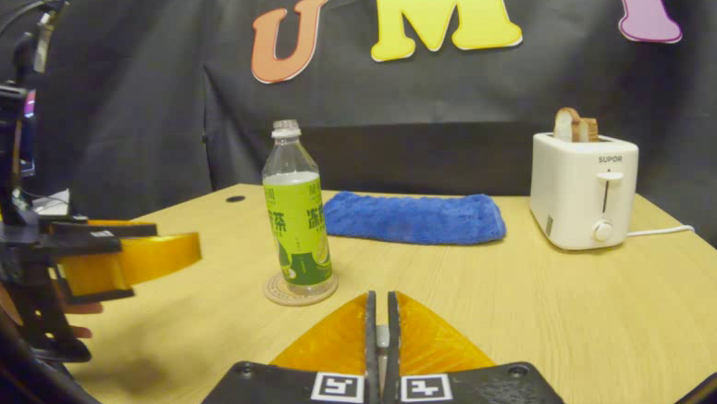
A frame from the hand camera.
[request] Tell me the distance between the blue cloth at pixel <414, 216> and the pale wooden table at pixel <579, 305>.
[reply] approx. 12.6 in
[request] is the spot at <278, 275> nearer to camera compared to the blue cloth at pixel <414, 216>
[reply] yes
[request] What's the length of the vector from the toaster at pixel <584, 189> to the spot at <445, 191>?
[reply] approx. 14.7 in
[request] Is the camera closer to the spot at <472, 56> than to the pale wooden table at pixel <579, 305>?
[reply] no
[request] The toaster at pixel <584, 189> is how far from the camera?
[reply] approx. 11.4 in
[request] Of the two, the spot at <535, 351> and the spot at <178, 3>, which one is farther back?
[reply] the spot at <178, 3>
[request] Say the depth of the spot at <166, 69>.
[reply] approx. 35.3 in
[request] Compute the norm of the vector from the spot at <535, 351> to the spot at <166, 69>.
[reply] approx. 54.7 in
